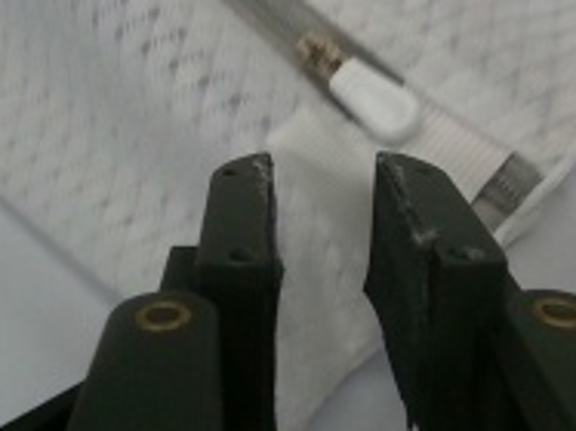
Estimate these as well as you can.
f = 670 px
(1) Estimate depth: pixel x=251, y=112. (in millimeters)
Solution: 132 mm
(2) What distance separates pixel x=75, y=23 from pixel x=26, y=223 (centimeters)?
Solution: 4.8 cm
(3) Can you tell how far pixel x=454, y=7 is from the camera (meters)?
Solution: 0.142 m
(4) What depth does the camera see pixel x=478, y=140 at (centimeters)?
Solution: 13.1 cm
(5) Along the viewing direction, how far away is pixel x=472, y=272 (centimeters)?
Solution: 7.4 cm
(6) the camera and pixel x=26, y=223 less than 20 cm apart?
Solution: yes
